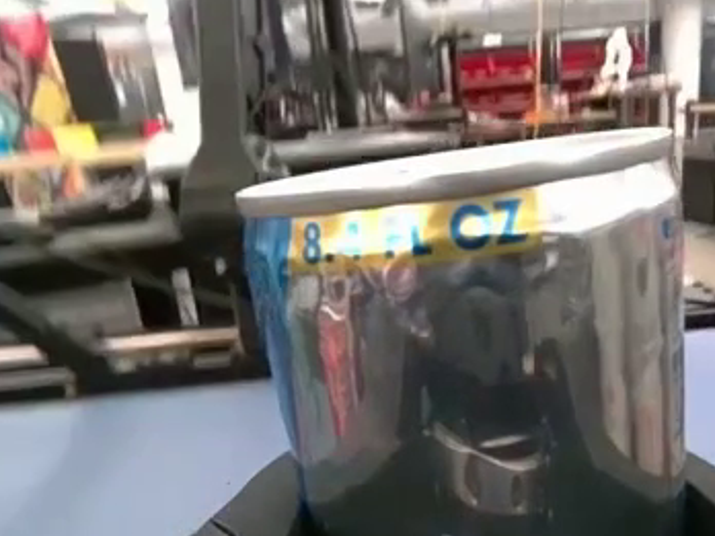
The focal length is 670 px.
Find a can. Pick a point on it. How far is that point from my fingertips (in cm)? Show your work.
Where the fingertips would meet: pixel (498, 478), depth: about 10.9 cm
Can: pixel (465, 272), depth: about 6.6 cm
Forward = object depth - fingertip depth = 6.6 - 10.9 = -4.3 cm
Right of the fingertips: about -0.7 cm
Down from the fingertips: about -2.8 cm
Total distance = sqrt(forward^2 + right^2 + down^2) = sqrt((-4.3)^2 + (-0.7)^2 + (-2.8)^2) = 5.2 cm
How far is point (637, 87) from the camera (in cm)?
339.5
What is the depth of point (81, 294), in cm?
85.0
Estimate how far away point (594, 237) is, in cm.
6.7
